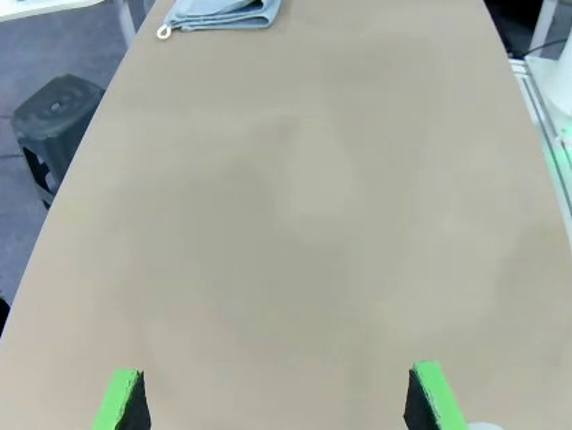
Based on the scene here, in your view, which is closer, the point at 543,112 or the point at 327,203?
the point at 327,203

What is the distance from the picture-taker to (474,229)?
1.666ft

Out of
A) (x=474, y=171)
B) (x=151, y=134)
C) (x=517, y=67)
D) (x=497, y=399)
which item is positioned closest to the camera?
(x=497, y=399)

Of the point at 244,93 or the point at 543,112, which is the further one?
the point at 543,112

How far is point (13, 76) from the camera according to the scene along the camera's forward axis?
89.20 inches

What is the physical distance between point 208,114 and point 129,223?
187 millimetres

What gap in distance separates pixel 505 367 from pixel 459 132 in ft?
1.008

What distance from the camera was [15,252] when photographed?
160.3cm

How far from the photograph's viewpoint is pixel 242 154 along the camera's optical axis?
58.4 centimetres

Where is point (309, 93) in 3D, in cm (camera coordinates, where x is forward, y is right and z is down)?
(64.9, 3.2, -16.1)

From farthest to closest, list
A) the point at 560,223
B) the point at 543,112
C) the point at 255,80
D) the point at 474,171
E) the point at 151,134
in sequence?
the point at 543,112 > the point at 255,80 > the point at 151,134 > the point at 474,171 > the point at 560,223

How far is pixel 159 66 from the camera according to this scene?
0.709m

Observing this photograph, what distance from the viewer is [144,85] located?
68.2cm

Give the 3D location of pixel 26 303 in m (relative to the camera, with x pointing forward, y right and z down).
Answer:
(0.472, -0.275, 0.091)

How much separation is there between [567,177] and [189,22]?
2.197 feet

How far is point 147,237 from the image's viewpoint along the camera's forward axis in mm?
517

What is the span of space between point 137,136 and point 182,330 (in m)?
0.284

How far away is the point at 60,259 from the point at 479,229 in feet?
1.494

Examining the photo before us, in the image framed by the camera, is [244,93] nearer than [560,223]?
No

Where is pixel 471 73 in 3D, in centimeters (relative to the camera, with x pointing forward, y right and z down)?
(67.3, 27.0, -20.9)

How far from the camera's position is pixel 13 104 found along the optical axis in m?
2.120

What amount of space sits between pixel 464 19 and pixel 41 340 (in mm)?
785

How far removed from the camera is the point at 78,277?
0.490m
